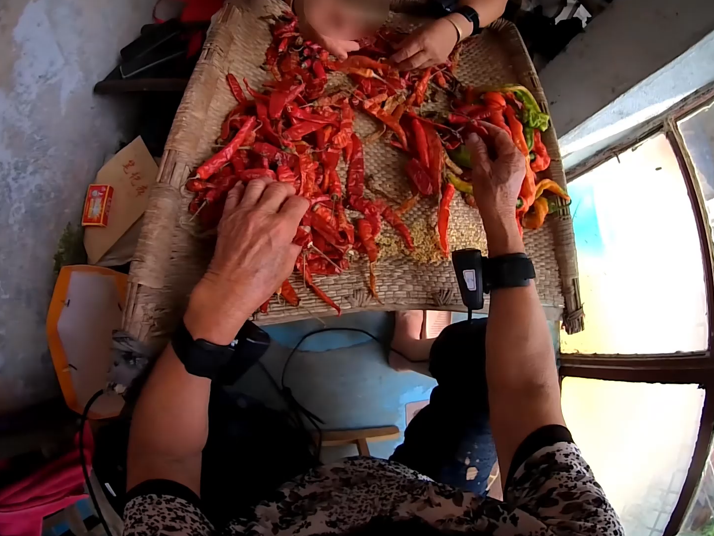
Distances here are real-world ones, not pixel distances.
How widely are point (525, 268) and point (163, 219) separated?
0.381 meters

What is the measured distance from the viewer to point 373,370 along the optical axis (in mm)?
756

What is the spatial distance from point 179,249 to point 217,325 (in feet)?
0.406

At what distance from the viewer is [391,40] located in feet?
1.470

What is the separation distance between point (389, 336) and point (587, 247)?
726 mm

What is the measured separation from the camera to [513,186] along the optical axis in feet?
0.981

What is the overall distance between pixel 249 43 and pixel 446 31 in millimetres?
321

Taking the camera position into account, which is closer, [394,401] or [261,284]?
[261,284]

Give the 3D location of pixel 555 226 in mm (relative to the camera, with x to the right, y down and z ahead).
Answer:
(341, -71, 440)

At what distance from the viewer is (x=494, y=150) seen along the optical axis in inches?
12.86

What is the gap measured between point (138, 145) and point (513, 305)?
78.2cm

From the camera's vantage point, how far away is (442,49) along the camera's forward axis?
394 millimetres

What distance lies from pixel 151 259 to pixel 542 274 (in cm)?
55.6

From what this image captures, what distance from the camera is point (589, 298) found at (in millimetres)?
769

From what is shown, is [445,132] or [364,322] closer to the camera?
[445,132]

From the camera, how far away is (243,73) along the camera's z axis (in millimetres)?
368

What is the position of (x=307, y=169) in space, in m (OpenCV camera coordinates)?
(-0.057, -0.112, 0.332)

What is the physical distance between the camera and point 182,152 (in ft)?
0.921

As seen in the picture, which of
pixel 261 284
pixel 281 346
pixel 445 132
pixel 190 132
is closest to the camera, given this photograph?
pixel 261 284

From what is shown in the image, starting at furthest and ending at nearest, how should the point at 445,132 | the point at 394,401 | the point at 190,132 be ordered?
the point at 394,401
the point at 445,132
the point at 190,132

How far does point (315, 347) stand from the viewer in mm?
730

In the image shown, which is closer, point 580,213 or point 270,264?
point 270,264

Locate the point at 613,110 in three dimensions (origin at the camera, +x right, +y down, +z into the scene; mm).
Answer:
(648, -402, 485)
